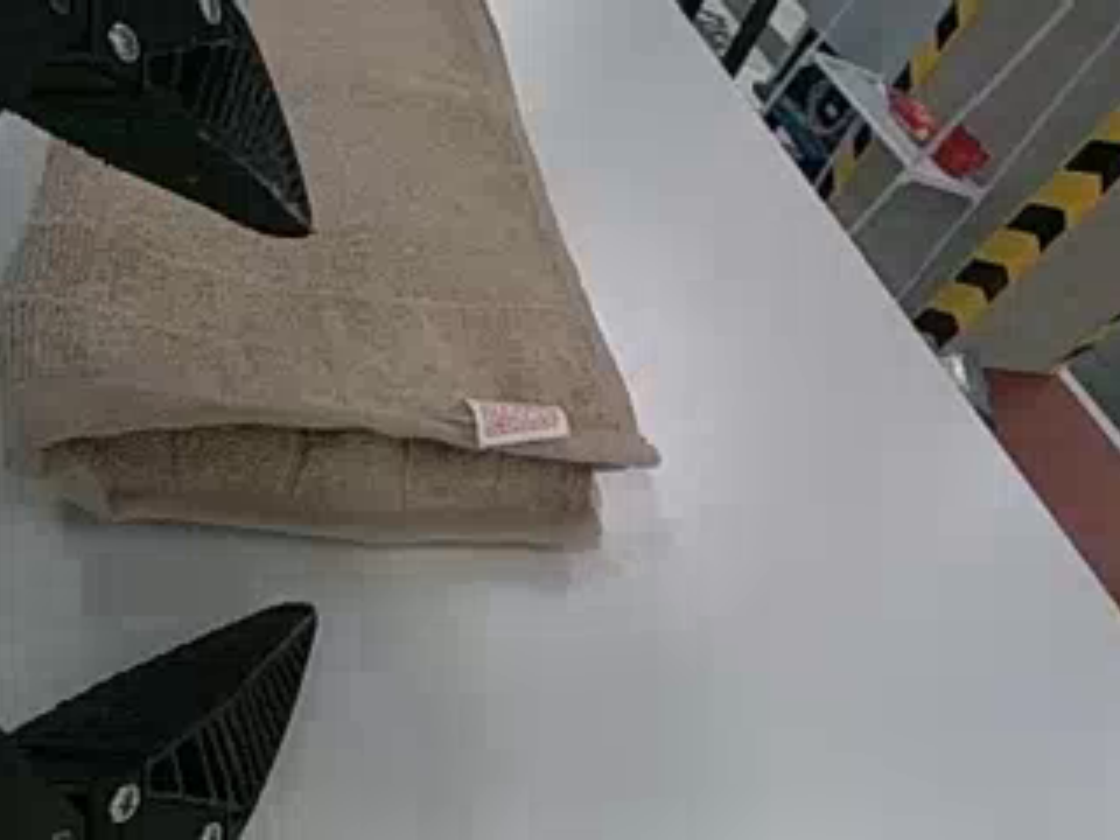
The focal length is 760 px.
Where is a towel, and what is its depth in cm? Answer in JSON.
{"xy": [239, 372], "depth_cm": 20.6}
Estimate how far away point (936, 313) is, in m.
2.183
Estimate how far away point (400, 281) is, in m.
0.257
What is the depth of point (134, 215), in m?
0.224
